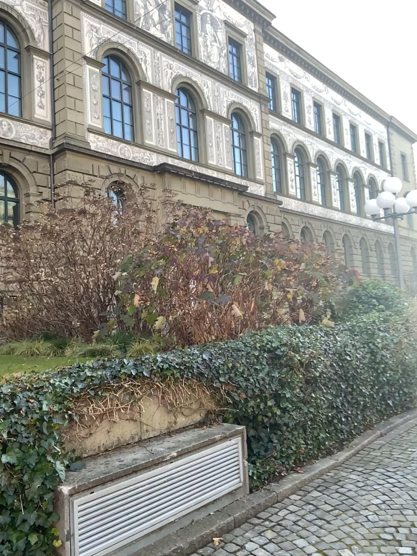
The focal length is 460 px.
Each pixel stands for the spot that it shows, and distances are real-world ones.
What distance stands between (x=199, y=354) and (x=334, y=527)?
5.57 feet

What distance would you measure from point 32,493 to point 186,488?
1.22 meters

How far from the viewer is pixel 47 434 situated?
2.73 metres

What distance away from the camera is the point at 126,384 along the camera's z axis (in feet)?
11.4

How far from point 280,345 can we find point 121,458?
227 cm

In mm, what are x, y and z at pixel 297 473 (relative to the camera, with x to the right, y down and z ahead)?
(825, 1848, 4246)

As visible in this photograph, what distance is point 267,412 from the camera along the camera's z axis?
439 cm

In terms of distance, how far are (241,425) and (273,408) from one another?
1.29ft

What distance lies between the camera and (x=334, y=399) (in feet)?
16.3

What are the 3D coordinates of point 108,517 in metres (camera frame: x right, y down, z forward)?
(-0.61, 1.51, 2.85)

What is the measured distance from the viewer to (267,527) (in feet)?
10.9

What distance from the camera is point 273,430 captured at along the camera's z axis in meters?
4.47

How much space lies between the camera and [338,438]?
4930 mm

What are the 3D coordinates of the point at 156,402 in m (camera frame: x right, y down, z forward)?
(-0.41, 1.04, 3.72)

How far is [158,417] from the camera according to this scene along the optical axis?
3727 mm

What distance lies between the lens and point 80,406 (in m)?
3.16
